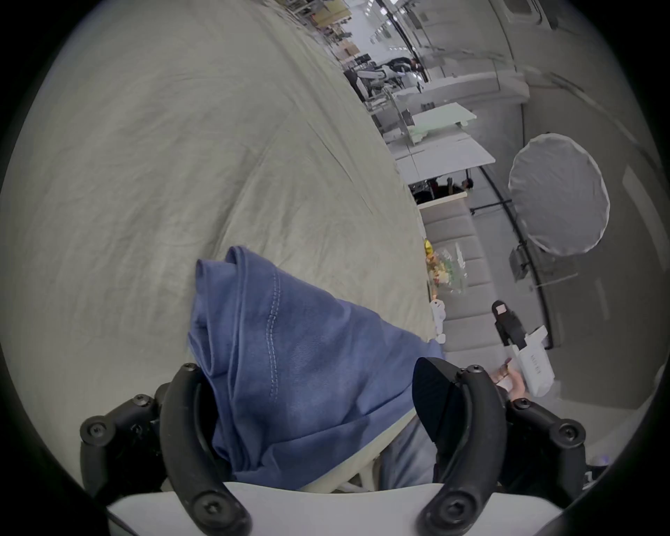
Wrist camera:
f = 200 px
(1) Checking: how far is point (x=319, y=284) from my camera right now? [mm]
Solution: It's 154 millimetres away.
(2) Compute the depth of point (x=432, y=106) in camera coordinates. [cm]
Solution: I'd estimate 380.7 centimetres.
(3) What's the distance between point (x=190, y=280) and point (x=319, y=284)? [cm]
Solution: I get 9.7 centimetres.
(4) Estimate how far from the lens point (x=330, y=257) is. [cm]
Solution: Around 17.4 centimetres.
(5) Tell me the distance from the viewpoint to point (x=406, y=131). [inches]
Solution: Point (x=406, y=131) sits about 124.0 inches away.
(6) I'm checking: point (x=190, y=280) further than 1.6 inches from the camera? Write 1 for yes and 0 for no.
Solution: 1
